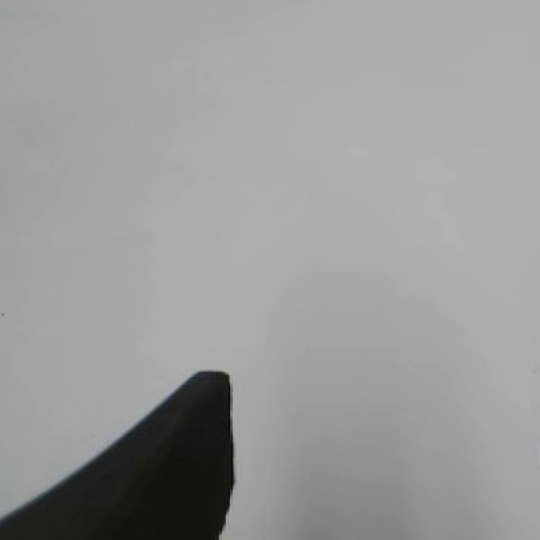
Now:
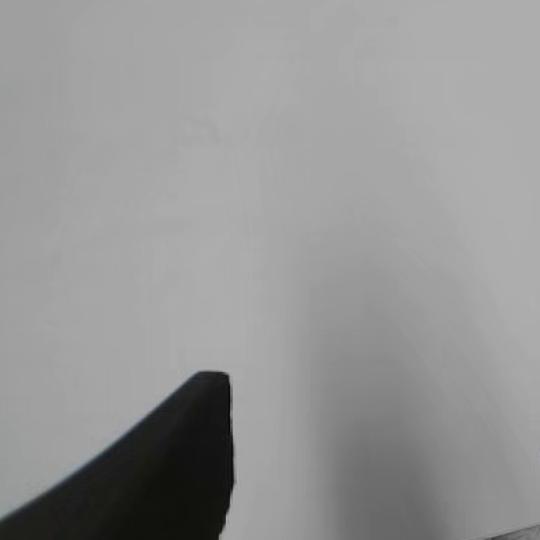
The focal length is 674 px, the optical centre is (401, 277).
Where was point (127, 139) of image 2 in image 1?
[167, 161]
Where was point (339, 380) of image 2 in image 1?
[330, 394]
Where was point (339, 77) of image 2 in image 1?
[368, 139]
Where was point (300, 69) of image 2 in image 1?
[335, 128]
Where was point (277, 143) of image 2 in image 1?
[304, 183]
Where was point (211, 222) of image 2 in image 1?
[231, 239]
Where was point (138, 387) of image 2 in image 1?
[133, 373]
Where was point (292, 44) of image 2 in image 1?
[330, 108]
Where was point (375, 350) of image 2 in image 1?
[369, 371]
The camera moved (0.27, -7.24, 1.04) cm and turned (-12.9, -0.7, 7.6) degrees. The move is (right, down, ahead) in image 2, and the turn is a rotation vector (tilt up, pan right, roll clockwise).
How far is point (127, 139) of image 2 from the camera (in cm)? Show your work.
In image 1: (167, 161)
Lens distortion: small
Without the rotation = (167, 161) rotated by (12.9, 0.7, -7.6) degrees = (138, 31)
Shift in y = 31 - 139 = -108 px
Pixels from centre = 31 - 277 = -246 px
Depth = (focal length · move down - pixels from centre · move ahead) / shift = (674 · (-7.24) - (-246) · 1.04) / (-108) = (-4879.76 - (-255.84)) / (-108) = -4623.92 / (-108) = 42.8 cm
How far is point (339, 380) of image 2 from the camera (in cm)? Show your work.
In image 1: (330, 394)
Lens distortion: small
Without the rotation = (330, 394) rotated by (12.9, 0.7, -7.6) degrees = (345, 249)
Shift in y = 249 - 380 = -131 px
Pixels from centre = 249 - 277 = -28 px
Depth = (focal length · move down - pixels from centre · move ahead) / shift = (674 · (-7.24) - (-28) · 1.04) / (-131) = (-4879.76 - (-29.12)) / (-131) = -4850.64 / (-131) = 37.0 cm
